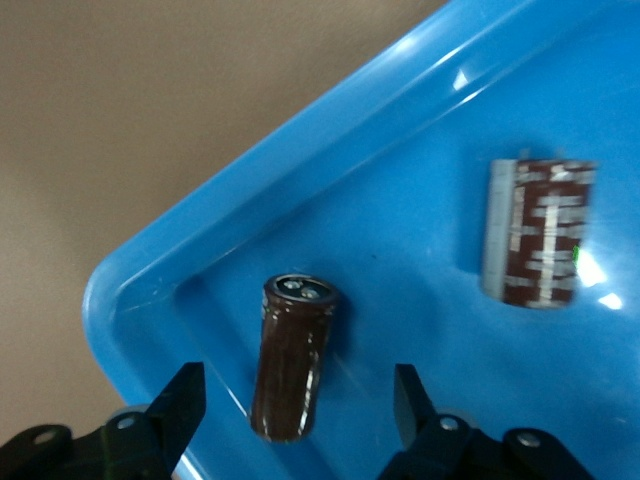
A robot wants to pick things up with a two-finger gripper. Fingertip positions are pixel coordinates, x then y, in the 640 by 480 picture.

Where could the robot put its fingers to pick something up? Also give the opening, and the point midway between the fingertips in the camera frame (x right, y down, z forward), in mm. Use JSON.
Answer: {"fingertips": [[448, 223], [599, 229]], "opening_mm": 49, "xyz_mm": [69, -6, 135]}

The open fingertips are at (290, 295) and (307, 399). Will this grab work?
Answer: No

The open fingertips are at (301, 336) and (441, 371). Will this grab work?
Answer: No

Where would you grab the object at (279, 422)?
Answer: [[246, 335], [354, 363]]

